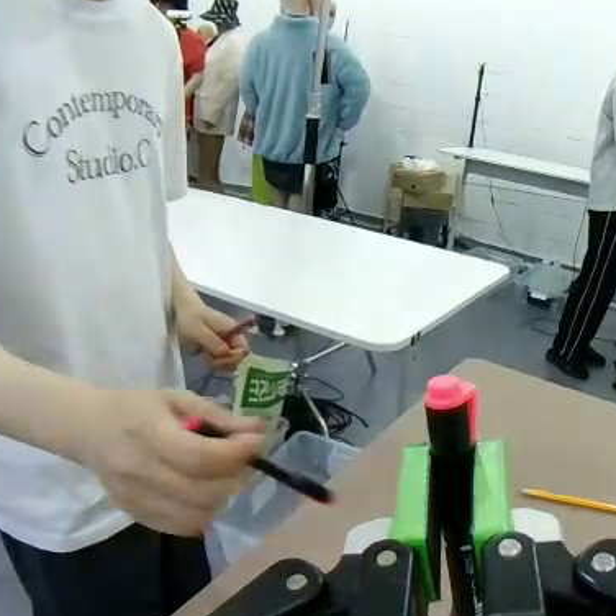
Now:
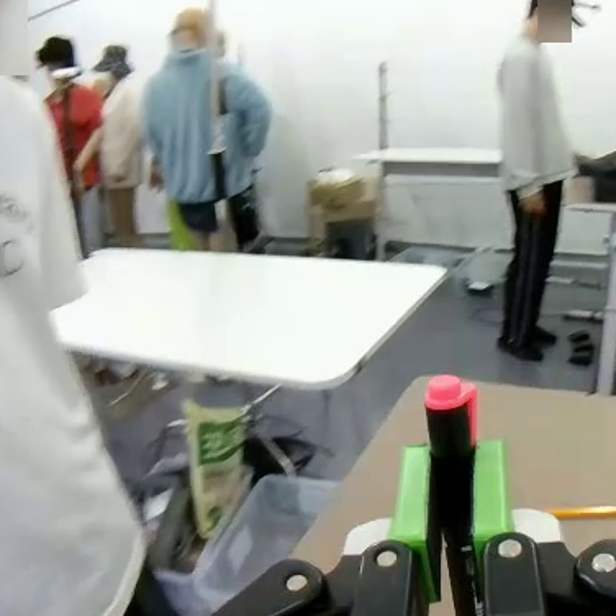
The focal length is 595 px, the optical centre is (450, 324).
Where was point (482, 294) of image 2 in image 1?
[541, 304]
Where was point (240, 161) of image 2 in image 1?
[331, 131]
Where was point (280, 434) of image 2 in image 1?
[322, 397]
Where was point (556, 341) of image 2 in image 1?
[604, 364]
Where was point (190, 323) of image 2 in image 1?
[263, 270]
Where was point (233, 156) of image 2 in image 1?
[326, 125]
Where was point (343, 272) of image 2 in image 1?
[410, 253]
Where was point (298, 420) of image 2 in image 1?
[341, 387]
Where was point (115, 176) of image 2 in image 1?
[206, 122]
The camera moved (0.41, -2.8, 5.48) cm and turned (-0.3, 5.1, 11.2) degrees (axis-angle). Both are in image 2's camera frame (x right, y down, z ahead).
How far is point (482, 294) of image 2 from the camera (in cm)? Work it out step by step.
Match in image 1: (541, 304)
Lens distortion: small
With the camera's turn undone = (541, 304) rotated by (0.3, -5.1, -11.2) degrees = (482, 289)
Shift in y = 289 - 294 = -5 px, too small to triangulate
Depth ≈ 376.5 cm
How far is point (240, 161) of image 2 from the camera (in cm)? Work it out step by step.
Match in image 1: (331, 131)
Lens distortion: too large to triangulate
Depth ≈ 243.3 cm
